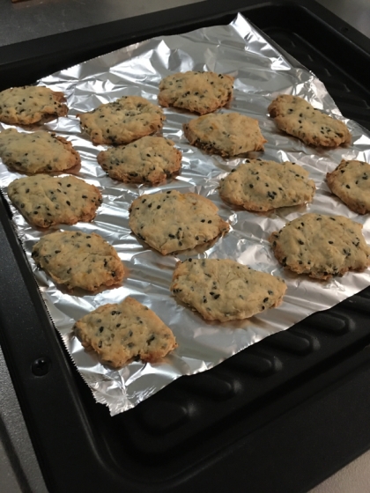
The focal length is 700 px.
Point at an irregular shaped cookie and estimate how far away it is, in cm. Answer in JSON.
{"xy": [225, 289], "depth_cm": 35.7}
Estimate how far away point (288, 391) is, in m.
0.328
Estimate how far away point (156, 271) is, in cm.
36.9
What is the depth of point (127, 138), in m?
0.436
